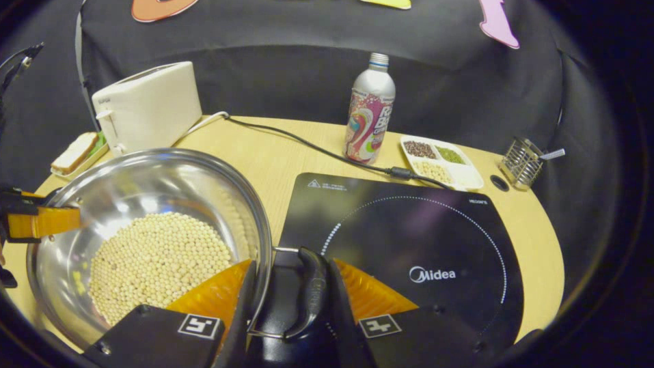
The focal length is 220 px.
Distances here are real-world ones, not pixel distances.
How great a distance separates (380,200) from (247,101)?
0.507 m

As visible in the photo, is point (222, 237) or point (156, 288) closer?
point (156, 288)

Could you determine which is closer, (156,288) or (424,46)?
(156,288)

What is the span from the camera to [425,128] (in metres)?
0.589

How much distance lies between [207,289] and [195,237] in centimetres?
12.5

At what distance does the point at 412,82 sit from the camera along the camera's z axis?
49.5 centimetres

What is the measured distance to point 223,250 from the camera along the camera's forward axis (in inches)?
7.52

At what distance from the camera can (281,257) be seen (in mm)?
173

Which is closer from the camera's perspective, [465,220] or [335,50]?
[465,220]

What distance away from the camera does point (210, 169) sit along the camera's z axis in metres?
0.208

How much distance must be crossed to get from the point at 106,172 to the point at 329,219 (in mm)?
276

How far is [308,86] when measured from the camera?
52.2 centimetres

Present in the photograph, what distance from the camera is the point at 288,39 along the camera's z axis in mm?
427

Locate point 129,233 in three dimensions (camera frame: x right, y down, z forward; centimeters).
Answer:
(-22.6, 7.1, 17.1)

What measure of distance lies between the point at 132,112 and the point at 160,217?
0.189 meters

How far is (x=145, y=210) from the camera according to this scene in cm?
19.9

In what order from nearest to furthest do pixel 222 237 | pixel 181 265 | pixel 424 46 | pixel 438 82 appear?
pixel 181 265, pixel 222 237, pixel 424 46, pixel 438 82

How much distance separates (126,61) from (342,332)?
0.870 m

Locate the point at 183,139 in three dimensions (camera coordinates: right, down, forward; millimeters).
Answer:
(-286, -103, 364)

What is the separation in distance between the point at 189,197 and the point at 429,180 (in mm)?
333

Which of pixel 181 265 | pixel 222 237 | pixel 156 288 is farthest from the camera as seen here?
pixel 222 237

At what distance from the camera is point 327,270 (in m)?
0.139

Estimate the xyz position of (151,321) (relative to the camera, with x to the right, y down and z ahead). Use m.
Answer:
(-0.065, 0.065, 0.047)
